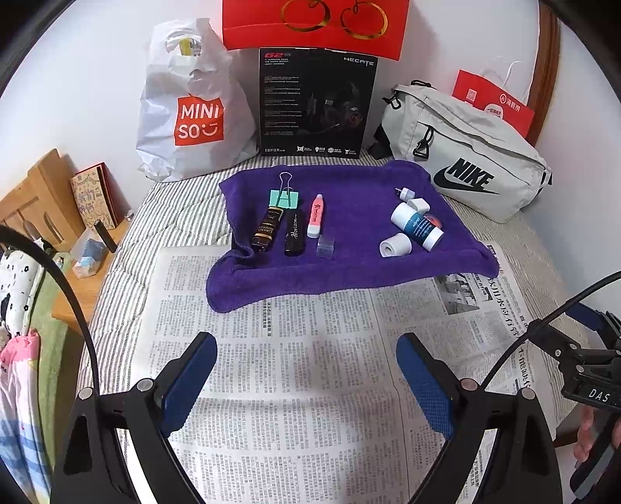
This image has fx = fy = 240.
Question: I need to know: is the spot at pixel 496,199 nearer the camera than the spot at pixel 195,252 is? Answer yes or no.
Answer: No

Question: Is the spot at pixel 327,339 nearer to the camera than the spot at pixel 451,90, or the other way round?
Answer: The spot at pixel 327,339

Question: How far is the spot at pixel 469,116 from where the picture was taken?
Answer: 0.308 m

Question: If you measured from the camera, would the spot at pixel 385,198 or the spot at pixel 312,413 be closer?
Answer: The spot at pixel 312,413

